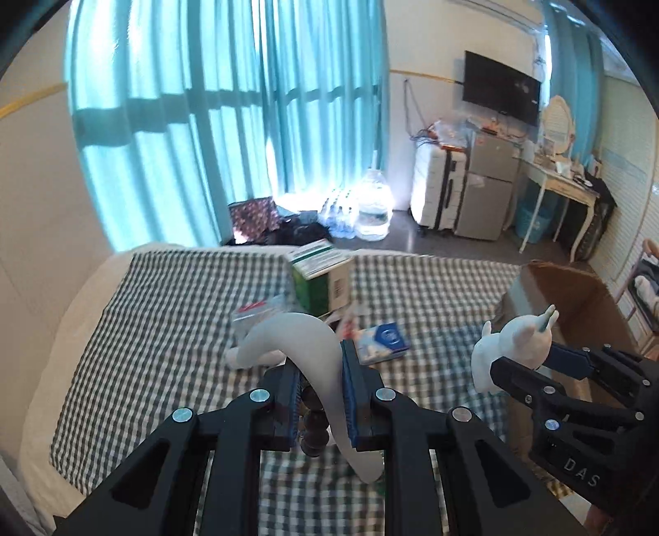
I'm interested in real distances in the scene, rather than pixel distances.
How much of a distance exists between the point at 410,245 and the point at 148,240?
1.437 m

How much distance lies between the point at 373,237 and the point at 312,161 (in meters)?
0.826

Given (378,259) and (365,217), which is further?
(365,217)

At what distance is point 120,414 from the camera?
0.262 m

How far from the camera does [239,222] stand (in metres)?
1.523

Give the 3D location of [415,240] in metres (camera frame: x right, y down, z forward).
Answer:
(0.637, -0.275, 1.582)

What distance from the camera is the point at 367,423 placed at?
0.223 feet

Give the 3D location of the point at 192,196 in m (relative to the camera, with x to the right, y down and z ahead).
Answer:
(-0.554, -0.375, 0.964)

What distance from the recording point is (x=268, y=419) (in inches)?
2.79

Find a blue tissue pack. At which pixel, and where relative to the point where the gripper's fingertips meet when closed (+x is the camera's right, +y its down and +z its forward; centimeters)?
(383,342), offset (8.8, 4.7, 20.1)

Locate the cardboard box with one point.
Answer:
(577, 301)

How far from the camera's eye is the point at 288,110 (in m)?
1.589

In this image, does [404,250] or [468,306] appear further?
[404,250]

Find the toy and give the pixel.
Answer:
(515, 346)

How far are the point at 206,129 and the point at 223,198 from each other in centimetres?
41.2

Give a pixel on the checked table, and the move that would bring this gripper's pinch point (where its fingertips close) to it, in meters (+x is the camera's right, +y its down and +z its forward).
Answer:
(165, 322), offset (-0.279, 0.037, 0.267)

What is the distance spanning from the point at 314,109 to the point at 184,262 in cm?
166.2

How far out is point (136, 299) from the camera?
42.8 centimetres

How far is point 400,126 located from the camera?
1499 millimetres

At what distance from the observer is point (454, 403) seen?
0.274 meters

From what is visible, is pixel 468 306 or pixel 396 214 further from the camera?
pixel 396 214
